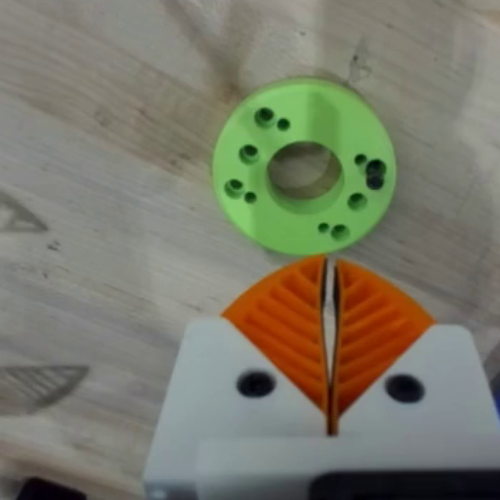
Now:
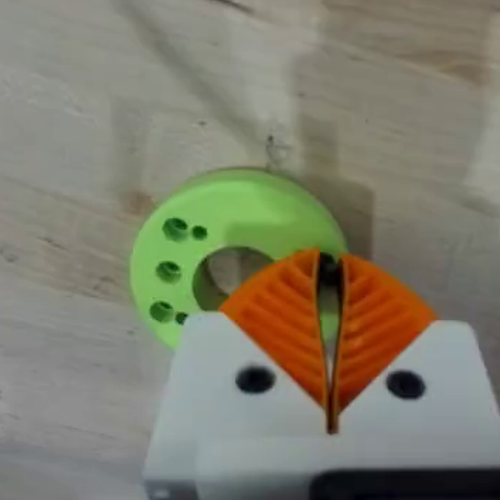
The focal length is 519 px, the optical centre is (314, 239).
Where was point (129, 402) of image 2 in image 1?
[173, 272]
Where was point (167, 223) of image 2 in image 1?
[260, 112]
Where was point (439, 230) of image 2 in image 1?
[468, 161]
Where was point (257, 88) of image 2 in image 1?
[355, 12]
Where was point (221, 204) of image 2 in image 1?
[310, 104]
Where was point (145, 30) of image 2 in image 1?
out of view
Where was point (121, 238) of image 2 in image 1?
[206, 122]
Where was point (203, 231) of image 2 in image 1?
[286, 125]
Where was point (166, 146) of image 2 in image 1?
[267, 47]
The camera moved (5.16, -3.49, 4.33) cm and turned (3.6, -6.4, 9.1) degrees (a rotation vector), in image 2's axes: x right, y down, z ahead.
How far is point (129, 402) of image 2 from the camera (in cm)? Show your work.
Same point in image 1: (173, 272)
Lens distortion: small
Without the rotation = (173, 272) rotated by (-3.6, 6.4, -9.1) degrees = (242, 321)
Parallax in x = 242 − 129 = 113 px
Pixels from centre = 242 − 314 = -72 px
Depth = (focal length × move right − pixels from centre × move ahead) / parallax = (519 × 5.16 − (-72) × 4.33) / 113 = (2678.04 − (-311.76)) / 113 = 2989.8 / 113 = 26.5 cm
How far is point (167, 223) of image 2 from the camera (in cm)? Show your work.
Same point in image 1: (260, 112)
Lens distortion: small
Without the rotation = (260, 112) rotated by (-3.6, 6.4, -9.1) degrees = (302, 152)
Parallax in x = 302 − 167 = 135 px
Pixels from centre = 302 − 314 = -12 px
Depth = (focal length × move right − pixels from centre × move ahead) / parallax = (519 × 5.16 − (-12) × 4.33) / 135 = (2678.04 − (-51.96)) / 135 = 2730 / 135 = 20.2 cm
